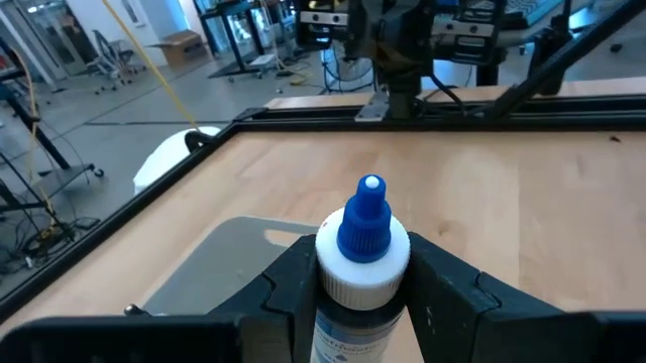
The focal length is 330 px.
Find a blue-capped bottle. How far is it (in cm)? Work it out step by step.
Location: (361, 236)
Opposite edges: (320, 267), (404, 270)
Span in pixels = √((404 − 320)² + (270 − 267)²) = 84 px
Actual span ≈ 2.2 cm
Depth = focal length × actual span / span in pixels = 330 × 2.2 / 84 = 8.6 cm
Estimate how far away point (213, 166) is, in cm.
60.8
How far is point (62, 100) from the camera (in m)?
5.306
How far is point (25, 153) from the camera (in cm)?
325.4
